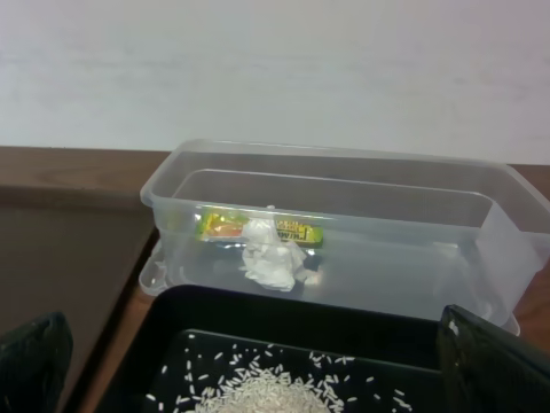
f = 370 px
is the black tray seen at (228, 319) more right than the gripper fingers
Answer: no
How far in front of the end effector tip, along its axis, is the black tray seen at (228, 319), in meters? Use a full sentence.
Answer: In the pointing direction, the distance still to close between the jaws and the black tray seen at (228, 319) is 0.153m.
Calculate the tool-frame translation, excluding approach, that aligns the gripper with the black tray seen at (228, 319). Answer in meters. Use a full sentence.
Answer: The sideways and vertical offset from the gripper's axis to the black tray seen at (228, 319) is 0.015m left and 0.128m down.
